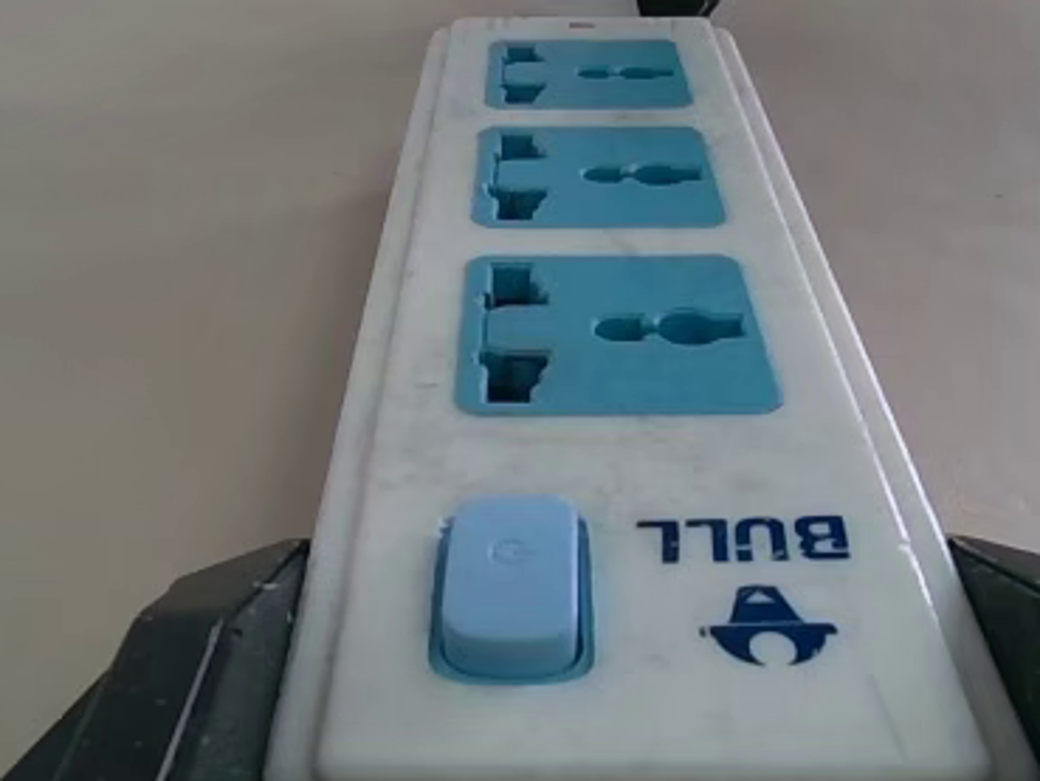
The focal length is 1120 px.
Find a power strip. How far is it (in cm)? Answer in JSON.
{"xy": [641, 692], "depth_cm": 8.2}
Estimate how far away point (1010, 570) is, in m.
0.088
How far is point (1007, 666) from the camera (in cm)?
8.6
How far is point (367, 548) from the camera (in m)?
0.095
